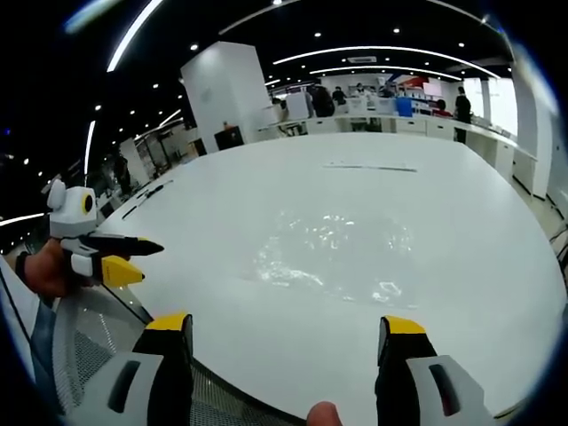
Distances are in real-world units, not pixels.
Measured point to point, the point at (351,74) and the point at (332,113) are 3.43m apart.
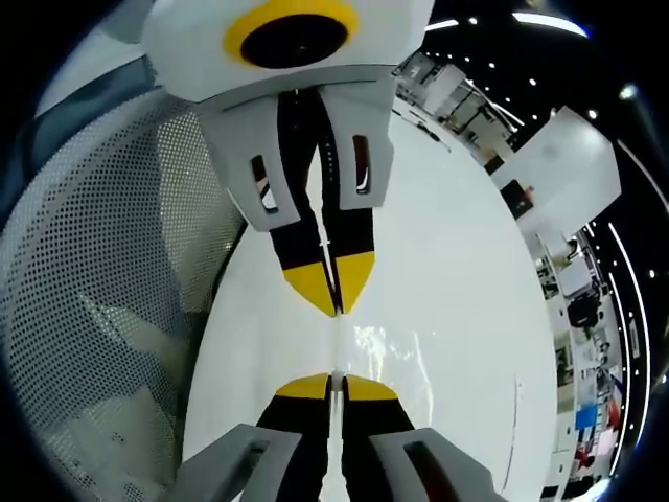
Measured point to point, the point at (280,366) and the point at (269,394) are 0.03m apart.
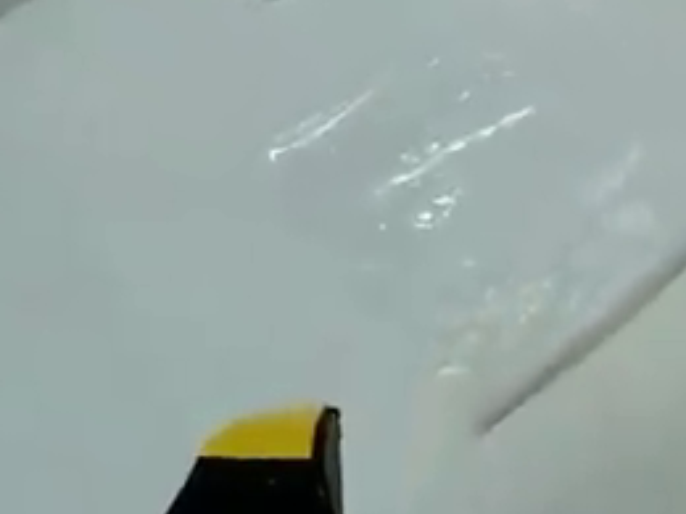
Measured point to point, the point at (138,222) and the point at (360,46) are 0.21m apart.
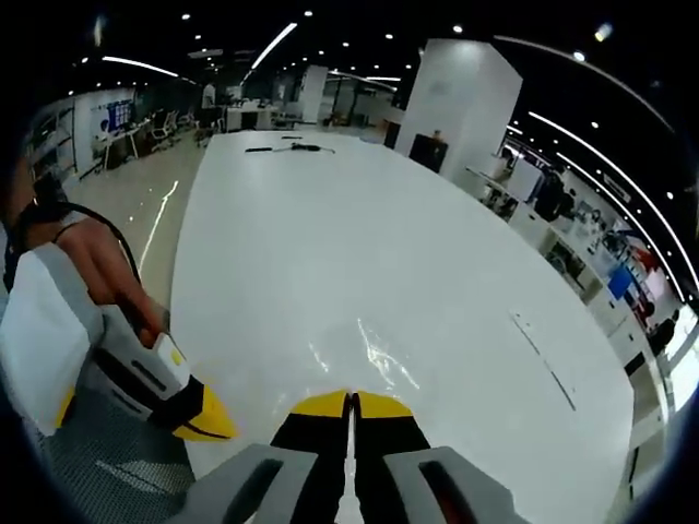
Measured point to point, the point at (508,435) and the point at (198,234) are 0.62m apart.
